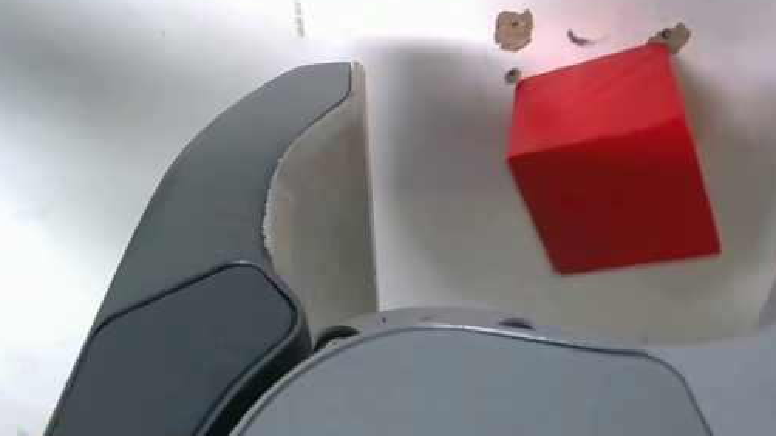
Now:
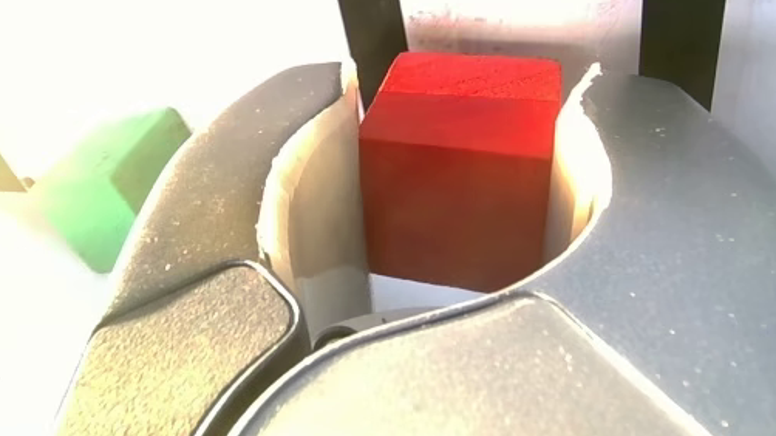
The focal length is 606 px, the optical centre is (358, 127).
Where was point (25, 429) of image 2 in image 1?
out of view
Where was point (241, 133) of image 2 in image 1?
moved
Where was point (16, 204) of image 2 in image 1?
out of view
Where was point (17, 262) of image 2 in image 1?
out of view
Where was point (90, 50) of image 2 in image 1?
out of view
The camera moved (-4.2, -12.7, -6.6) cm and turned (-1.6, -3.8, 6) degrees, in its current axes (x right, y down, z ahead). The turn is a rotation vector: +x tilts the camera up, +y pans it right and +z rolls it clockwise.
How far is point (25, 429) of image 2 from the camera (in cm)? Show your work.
Same point in image 1: out of view, so can't triangulate
Depth by eye: about 46.1 cm
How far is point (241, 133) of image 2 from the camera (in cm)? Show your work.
Same point in image 1: it moved, so can't triangulate
Depth by eye: about 9.6 cm
